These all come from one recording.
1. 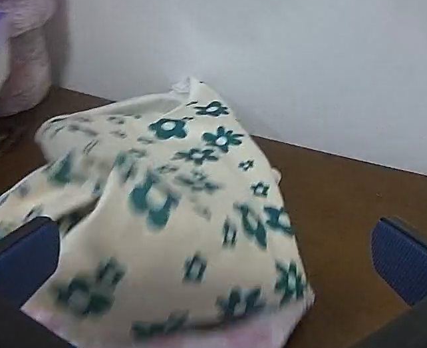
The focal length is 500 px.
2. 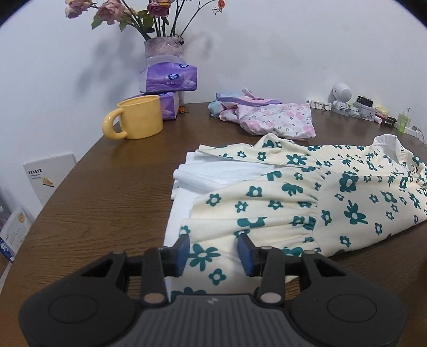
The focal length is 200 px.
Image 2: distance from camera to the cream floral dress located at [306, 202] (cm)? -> 18.6
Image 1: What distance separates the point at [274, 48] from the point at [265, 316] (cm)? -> 26.8
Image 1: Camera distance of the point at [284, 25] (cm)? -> 44.4
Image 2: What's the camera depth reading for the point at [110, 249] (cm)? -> 16.6
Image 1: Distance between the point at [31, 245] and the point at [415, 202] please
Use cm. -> 39.8
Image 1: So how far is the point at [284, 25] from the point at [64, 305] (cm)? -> 31.9
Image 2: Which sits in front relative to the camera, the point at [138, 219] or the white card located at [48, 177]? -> point at [138, 219]
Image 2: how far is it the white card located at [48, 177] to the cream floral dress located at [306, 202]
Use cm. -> 113.8
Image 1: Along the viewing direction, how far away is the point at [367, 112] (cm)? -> 47.0
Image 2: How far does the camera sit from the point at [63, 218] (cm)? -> 19.6
